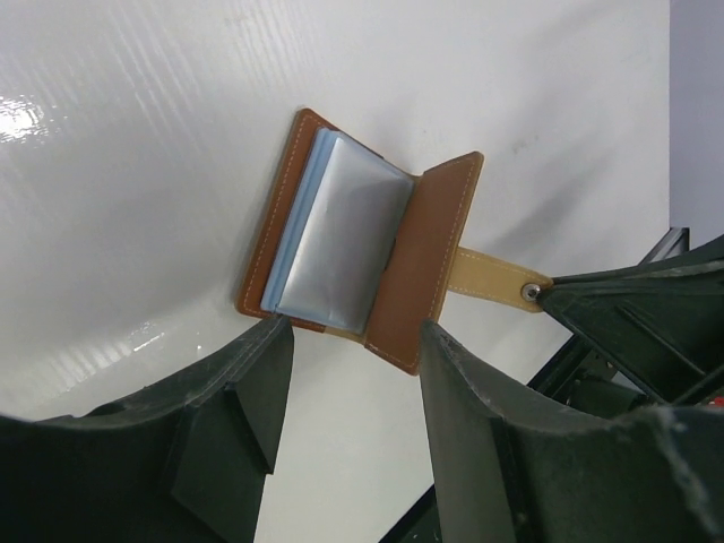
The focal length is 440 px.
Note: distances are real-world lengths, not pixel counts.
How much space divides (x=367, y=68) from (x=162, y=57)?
0.10 metres

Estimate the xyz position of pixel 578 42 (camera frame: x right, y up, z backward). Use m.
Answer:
(0.170, 0.187, -0.351)

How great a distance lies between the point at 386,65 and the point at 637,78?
323 mm

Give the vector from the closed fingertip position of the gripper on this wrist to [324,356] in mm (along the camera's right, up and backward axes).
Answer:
(-20, -30, -101)

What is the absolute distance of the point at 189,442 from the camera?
67mm

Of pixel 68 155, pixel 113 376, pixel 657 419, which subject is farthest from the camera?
pixel 113 376

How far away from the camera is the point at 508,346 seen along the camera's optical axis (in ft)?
1.21

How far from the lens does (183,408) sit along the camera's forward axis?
0.233 ft

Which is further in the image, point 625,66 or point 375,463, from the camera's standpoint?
point 625,66

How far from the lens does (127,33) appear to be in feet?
0.54

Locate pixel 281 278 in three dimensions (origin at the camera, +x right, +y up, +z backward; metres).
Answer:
(-0.041, -0.001, -0.212)

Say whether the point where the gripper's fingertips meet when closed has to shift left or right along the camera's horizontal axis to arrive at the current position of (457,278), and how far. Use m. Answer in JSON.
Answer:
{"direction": "right", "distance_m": 0.047}

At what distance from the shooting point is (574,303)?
0.22 m

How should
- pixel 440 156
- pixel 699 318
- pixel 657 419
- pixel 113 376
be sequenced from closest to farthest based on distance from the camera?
pixel 657 419
pixel 113 376
pixel 699 318
pixel 440 156

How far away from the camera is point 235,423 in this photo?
0.09m

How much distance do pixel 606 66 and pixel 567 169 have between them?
10.3 cm

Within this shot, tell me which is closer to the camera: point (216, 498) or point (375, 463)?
point (216, 498)

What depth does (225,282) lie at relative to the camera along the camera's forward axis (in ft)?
0.68

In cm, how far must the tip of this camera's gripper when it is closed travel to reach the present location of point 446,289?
6.0

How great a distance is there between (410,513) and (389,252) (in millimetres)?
207

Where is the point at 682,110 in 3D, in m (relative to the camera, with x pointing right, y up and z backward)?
(0.366, 0.192, -0.507)

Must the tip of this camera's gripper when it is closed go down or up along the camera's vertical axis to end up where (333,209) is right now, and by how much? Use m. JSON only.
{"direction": "up", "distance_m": 0.049}

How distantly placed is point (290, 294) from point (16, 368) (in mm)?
110

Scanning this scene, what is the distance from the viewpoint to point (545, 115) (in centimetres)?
34.2

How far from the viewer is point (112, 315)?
7.05 inches

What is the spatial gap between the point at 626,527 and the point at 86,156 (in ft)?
0.63

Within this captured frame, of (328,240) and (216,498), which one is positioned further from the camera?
(328,240)
